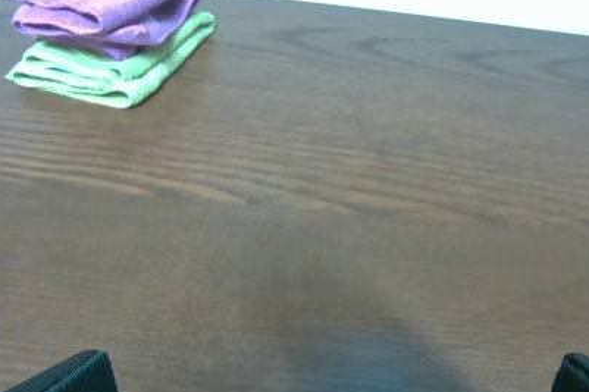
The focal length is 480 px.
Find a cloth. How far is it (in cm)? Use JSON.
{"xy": [77, 74], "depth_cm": 37.7}
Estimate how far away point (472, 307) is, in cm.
28.0
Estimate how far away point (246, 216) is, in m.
0.313
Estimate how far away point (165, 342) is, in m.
0.243
